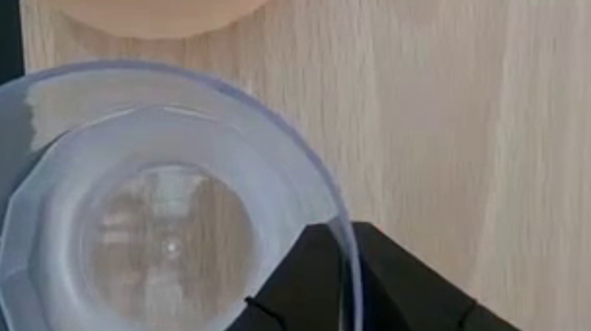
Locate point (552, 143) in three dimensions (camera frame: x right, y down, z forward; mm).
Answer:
(71, -6, 177)

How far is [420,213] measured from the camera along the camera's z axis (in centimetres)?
17.5

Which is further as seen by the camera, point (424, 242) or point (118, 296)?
point (424, 242)

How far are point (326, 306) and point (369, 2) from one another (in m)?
0.115

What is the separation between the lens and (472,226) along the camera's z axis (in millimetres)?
176

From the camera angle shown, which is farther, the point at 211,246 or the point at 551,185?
the point at 551,185

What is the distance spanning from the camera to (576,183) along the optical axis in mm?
177

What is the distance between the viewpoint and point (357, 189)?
0.571 feet

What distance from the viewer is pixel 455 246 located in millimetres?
176

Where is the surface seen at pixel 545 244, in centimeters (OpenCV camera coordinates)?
(6.9, 2.2, 17.7)

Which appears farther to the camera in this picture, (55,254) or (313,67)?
(313,67)

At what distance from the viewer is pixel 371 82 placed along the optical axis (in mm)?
172

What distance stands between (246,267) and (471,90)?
7.7cm

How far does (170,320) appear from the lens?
0.155 meters

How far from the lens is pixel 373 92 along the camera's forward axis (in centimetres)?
17.3

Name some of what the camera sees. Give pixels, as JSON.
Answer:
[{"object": "glass cup", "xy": [104, 250]}]

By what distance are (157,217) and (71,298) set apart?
2.7 cm
